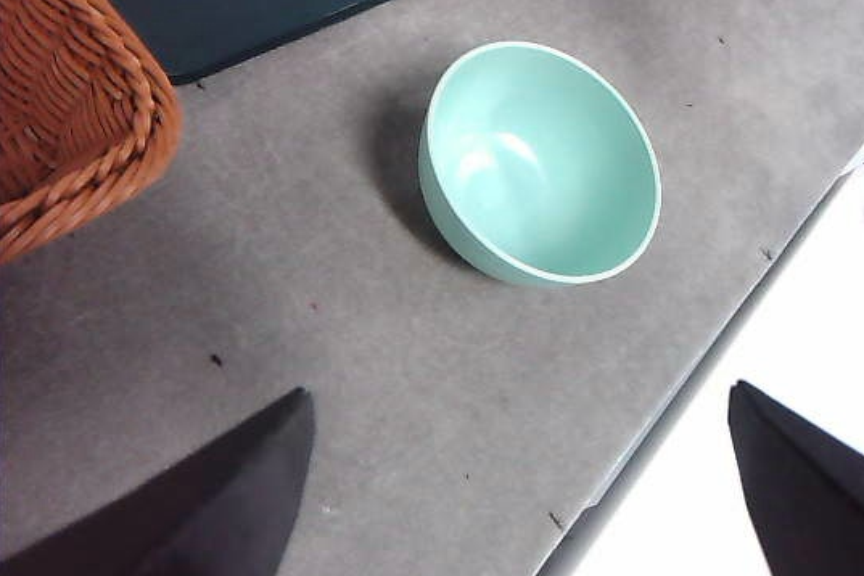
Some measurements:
Q1. If a marble started at the basket at (87, 108) and rolled straight toward the right edge of the photo, would it cross the photo's centre line?
A1. yes

Q2. If only the left half of the picture were blacked out, would the basket at (87, 108) be mostly blacked out too?
A2. yes

